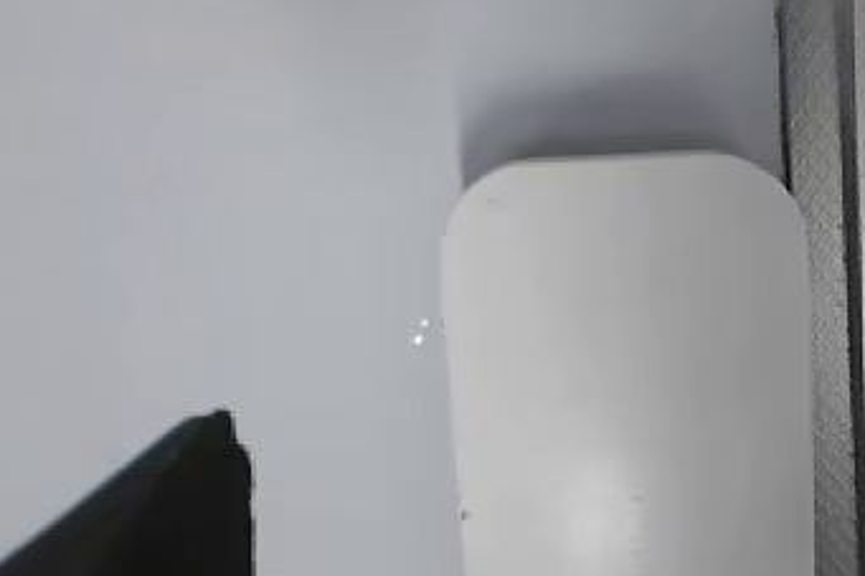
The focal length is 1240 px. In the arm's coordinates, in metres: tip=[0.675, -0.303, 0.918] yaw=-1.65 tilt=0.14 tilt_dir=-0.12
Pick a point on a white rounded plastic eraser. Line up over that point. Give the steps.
White rounded plastic eraser: pixel (627, 303)
Spot straight below the gripper: (589, 225)
Error right in the picture ~ 0.007 m
Error up in the picture ~ -0.013 m
Picture right, in the arm's axes = (cos(yaw), sin(yaw)) = (cos(-1.65), sin(-1.65)) = (-0.079, -0.997)
Picture up, in the arm's axes = (-sin(yaw), cos(yaw)) = (0.997, -0.079)
Move = error right * picture right + error up * picture up = 0.007 * (-0.079, -0.997) + (-0.013) * (0.997, -0.079) = (-0.014, -0.006) m
New position = tip + move = (0.675, -0.303) + (-0.014, -0.006) = (0.661, -0.309) m
Length of the move = sqrt((-0.014)**2 + (-0.006)**2) = 0.015 m
Lined up before the move (within 0.02 m)? 0.015 < 0.02, so yes
